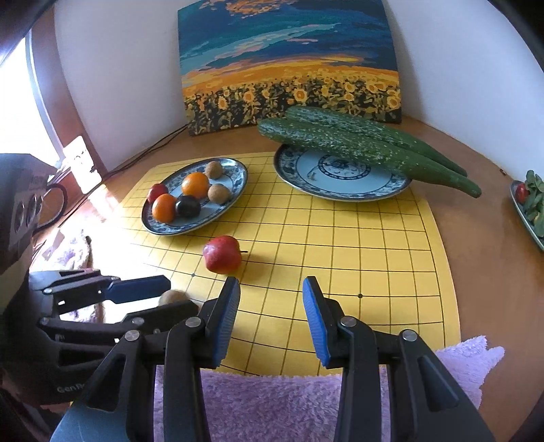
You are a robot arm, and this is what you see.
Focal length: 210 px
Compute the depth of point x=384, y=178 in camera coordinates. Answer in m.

0.215

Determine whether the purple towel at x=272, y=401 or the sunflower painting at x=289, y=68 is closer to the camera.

purple towel

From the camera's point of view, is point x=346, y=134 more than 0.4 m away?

No.

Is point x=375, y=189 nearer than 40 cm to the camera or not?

Yes.

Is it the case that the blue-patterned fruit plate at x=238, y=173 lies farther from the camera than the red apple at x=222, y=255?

Yes.

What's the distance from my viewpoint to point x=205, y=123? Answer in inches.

16.9

